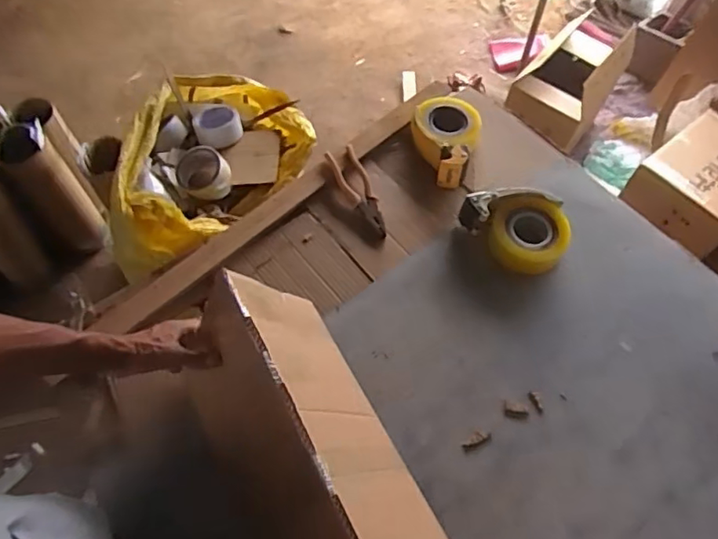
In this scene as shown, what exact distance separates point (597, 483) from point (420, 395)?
25.9 centimetres

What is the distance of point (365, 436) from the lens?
2.343 feet

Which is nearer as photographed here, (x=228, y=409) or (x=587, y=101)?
(x=228, y=409)

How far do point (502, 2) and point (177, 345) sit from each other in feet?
7.880

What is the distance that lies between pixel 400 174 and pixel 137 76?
159.6cm

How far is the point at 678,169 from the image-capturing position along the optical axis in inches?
68.26

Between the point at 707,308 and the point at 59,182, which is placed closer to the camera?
the point at 707,308

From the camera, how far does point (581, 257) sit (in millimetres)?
960

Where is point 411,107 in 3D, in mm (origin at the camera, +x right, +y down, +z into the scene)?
(100, -308, 1094)

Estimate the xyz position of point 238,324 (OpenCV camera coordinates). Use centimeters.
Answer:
(-15.8, 7.2, 76.4)

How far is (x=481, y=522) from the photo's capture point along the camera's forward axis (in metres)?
0.736

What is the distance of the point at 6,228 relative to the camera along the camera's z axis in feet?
5.032

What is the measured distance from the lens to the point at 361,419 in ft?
2.421

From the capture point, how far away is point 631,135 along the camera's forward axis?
2139 millimetres

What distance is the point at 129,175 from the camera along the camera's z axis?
102.7cm

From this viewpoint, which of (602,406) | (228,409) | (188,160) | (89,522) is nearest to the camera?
(89,522)

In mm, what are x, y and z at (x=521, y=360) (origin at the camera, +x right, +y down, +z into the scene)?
(243, 136, 859)

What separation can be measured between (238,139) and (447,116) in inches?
15.93

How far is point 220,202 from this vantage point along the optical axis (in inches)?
41.72

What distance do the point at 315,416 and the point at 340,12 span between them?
91.01 inches

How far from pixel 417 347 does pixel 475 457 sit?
0.176m

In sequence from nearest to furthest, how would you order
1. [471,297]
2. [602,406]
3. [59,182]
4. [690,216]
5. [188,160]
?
[602,406]
[471,297]
[188,160]
[59,182]
[690,216]
